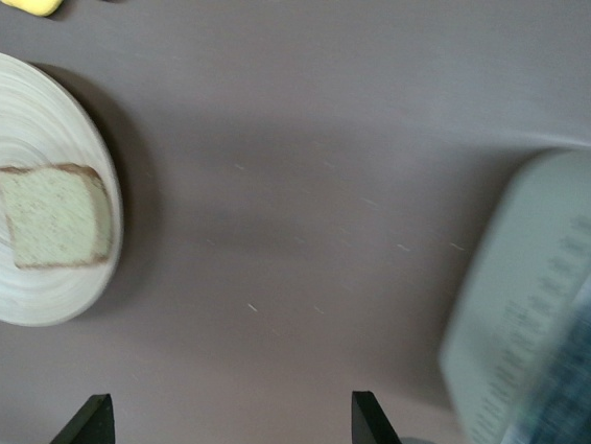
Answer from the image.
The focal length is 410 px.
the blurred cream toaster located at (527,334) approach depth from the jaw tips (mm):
82
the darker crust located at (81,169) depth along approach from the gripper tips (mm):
265
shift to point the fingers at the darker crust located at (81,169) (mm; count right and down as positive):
-168, -115
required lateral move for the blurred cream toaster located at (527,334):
right
